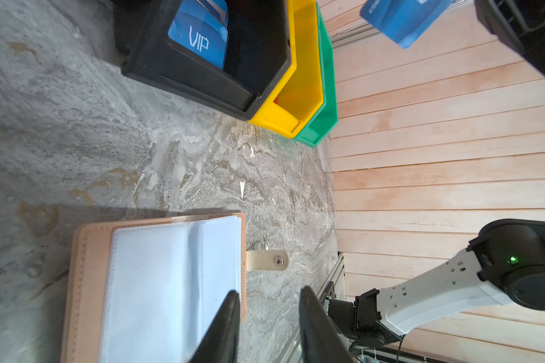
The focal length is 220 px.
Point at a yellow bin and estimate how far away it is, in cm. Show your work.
Pixel: (285, 117)
Edge pixels: (280, 134), (314, 0)
Size in the image = √((314 - 280)² + (134 - 0)²) = 138 px
Real size ≈ 18.9 cm
Depth = focal length × real size / size in the image = 220 × 18.9 / 138 = 30.1 cm
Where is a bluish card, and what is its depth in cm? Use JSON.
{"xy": [407, 2], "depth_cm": 12.6}
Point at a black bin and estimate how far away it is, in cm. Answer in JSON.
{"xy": [234, 89], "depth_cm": 18.1}
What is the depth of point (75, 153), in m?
0.118
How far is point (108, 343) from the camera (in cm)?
11.0
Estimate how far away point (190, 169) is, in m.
0.187
